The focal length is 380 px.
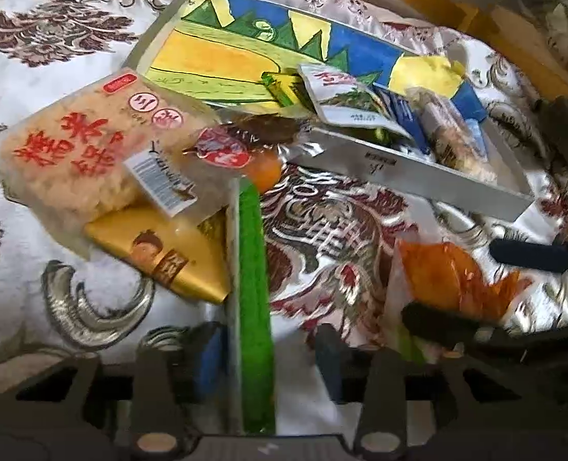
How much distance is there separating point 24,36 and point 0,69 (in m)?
0.075

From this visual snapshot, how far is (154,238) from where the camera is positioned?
0.474ft

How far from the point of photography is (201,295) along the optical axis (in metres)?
0.143

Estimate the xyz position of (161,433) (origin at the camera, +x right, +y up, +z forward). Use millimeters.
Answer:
(-22, -37, 60)

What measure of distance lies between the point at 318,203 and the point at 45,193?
0.474 ft

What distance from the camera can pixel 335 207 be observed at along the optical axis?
0.217 m

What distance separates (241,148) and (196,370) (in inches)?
4.74

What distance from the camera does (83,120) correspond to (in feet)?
0.537

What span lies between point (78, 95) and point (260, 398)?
6.86 inches

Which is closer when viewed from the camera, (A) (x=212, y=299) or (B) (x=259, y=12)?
(A) (x=212, y=299)

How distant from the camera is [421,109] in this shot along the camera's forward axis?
0.351 m

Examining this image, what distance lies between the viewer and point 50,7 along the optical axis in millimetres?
304

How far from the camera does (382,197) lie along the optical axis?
0.812ft

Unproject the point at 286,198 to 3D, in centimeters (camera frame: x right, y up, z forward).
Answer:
(0.2, 1.8, 22.1)

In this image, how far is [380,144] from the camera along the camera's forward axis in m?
0.258

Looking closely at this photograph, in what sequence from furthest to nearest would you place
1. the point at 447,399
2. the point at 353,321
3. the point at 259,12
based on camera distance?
the point at 259,12 > the point at 353,321 > the point at 447,399

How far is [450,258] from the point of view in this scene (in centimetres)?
17.3

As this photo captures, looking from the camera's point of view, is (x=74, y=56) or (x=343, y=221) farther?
(x=74, y=56)

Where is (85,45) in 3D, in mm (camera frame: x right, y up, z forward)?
(-170, 162, 268)

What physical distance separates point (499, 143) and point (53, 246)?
1.323 ft

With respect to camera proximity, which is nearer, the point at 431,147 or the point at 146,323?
the point at 146,323

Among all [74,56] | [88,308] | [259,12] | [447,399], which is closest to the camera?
[447,399]

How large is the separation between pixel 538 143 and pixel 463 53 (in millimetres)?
173
